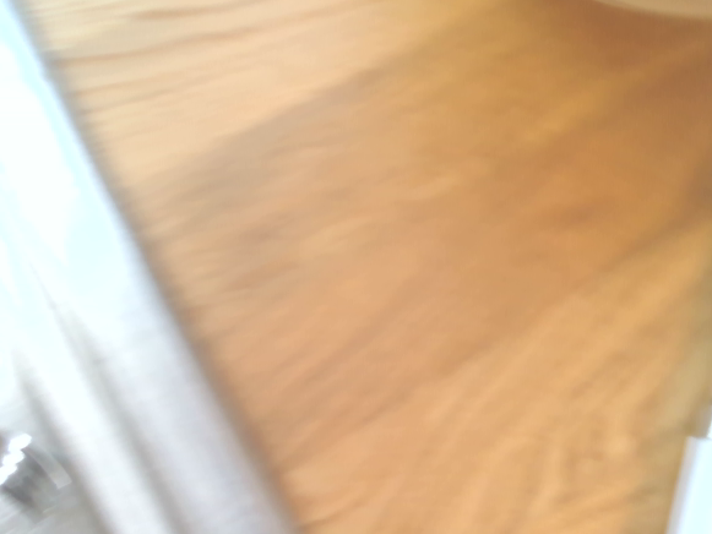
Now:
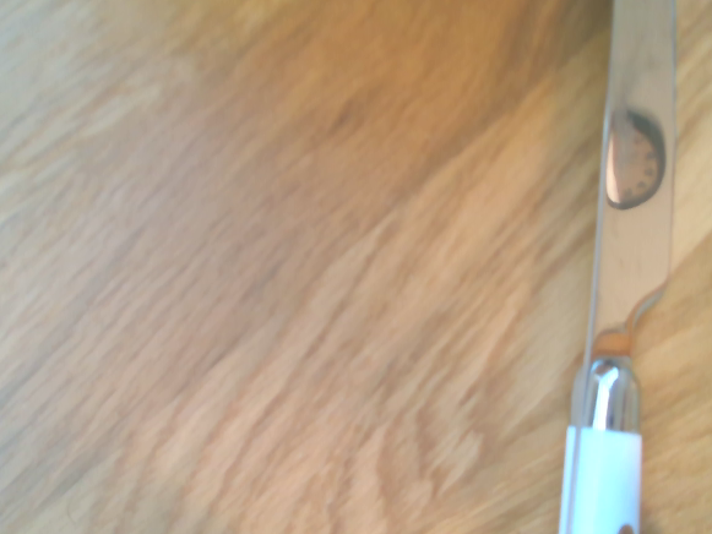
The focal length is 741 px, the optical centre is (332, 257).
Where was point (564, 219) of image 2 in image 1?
[710, 306]
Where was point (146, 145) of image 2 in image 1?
[447, 210]
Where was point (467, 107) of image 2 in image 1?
[658, 219]
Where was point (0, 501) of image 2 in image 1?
[333, 420]
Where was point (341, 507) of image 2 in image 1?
[539, 465]
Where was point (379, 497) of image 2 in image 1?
[564, 463]
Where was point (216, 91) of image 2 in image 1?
[496, 181]
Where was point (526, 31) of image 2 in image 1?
[705, 175]
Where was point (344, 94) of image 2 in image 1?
[579, 197]
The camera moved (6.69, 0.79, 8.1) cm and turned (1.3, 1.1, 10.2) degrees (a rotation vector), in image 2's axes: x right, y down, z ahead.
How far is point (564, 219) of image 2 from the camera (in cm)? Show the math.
Same point in image 1: (710, 306)
Lens distortion: small
Without the rotation = (710, 306) rotated by (-1.3, -1.1, -10.2) degrees = (697, 256)
Shift in x = 697 − 564 = 133 px
Pixels from centre = 697 − 332 = 365 px
Depth = (focal length × move right − pixels from centre × move ahead) ÷ shift = (741 × 6.69 − 365 × 8.1) ÷ 133 = (4957.29 − 2956.5) ÷ 133 = 2000.79 ÷ 133 = 15.0 cm
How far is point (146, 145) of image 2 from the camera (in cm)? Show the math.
Same point in image 1: (447, 210)
Lens distortion: small
Without the rotation = (447, 210) rotated by (-1.3, -1.1, -10.2) degrees = (424, 209)
Shift in x = 424 − 146 = 278 px
Pixels from centre = 424 − 332 = 92 px
Depth = (focal length × move right − pixels from centre × move ahead) ÷ shift = (741 × 6.69 − 92 × 8.1) ÷ 278 = (4957.29 − 745.2) ÷ 278 = 4212.09 ÷ 278 = 15.2 cm
